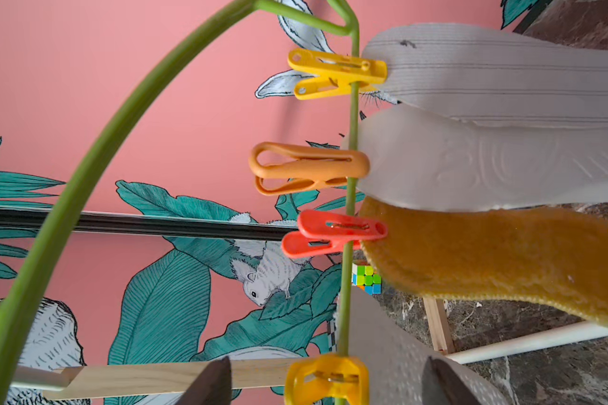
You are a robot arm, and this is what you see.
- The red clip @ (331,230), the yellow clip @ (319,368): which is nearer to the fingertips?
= yellow clip
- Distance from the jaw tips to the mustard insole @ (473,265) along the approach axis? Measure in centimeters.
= 5.8
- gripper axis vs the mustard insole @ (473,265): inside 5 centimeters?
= No.
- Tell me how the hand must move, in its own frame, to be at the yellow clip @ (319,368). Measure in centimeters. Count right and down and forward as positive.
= (-0.2, 2.2, 1.8)
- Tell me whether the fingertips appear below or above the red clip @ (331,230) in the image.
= Below.
